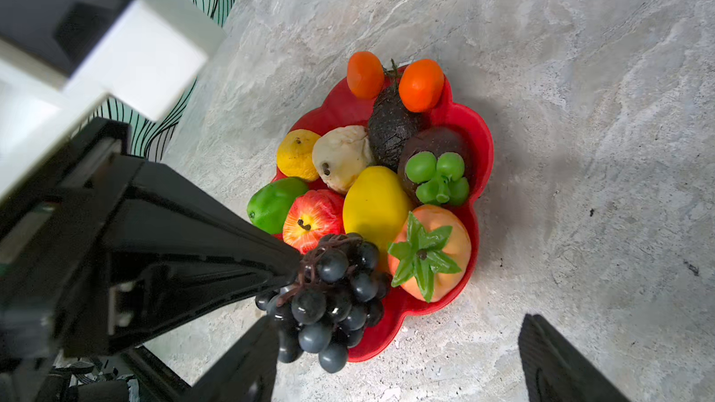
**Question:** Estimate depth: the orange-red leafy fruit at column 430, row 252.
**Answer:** 19.1 cm

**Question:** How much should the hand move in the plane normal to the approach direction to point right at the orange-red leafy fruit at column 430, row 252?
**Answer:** 2.2 cm right; 4.6 cm down

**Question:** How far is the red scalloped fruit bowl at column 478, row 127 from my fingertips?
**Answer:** 18.3 cm

